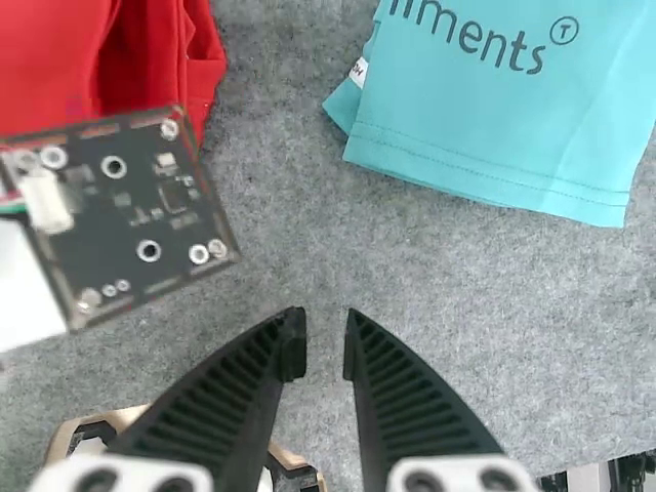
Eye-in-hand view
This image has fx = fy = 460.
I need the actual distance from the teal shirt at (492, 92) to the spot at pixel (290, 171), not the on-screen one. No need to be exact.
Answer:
99 mm
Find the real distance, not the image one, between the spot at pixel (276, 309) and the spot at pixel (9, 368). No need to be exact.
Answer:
129 mm
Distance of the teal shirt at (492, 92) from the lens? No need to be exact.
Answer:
209 mm
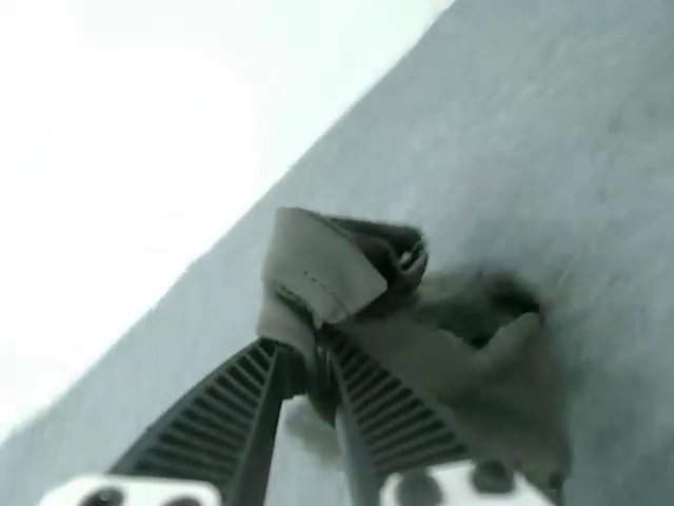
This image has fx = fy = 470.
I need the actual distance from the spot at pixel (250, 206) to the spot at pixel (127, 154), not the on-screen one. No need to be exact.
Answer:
151 mm
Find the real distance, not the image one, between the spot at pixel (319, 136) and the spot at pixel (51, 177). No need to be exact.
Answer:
277 mm
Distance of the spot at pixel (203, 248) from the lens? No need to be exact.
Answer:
566 mm
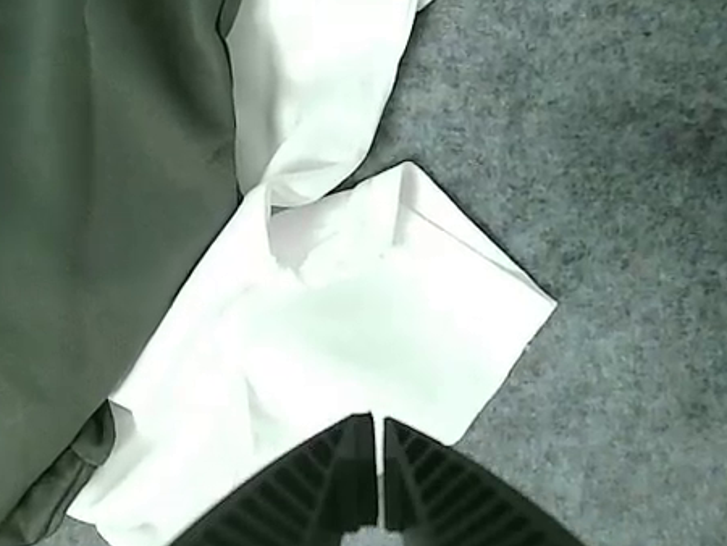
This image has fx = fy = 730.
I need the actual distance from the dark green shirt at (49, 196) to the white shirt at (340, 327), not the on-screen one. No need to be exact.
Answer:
92 mm
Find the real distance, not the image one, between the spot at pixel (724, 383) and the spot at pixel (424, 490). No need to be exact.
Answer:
164 mm
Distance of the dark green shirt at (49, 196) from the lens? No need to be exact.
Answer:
219 mm
